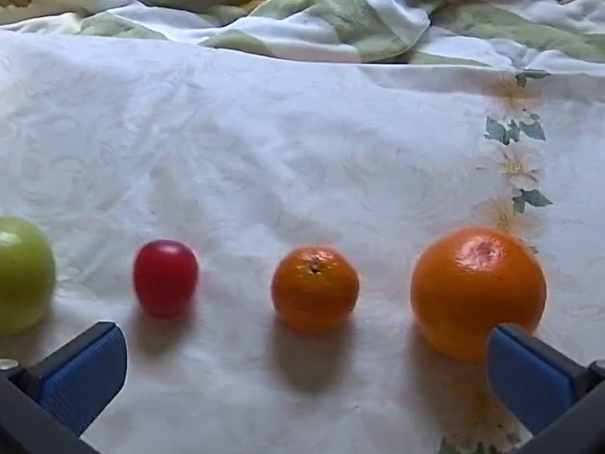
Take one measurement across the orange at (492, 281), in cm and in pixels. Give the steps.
True size: about 5.4 cm
Edge pixels: (416, 323), (535, 258)
Size in pixels = sqrt((535 - 416)^2 + (323 - 258)^2) = 136 px
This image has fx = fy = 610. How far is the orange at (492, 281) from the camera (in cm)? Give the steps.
Depth = focal length * true size / size in pixels = 610 * 5.4 / 136 = 24.2 cm
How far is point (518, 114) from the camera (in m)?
0.34
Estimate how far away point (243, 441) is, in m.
0.22
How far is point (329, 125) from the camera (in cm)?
33.4
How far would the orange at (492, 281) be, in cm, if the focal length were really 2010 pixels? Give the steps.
Depth = focal length * true size / size in pixels = 2010 * 5.4 / 136 = 79.8 cm
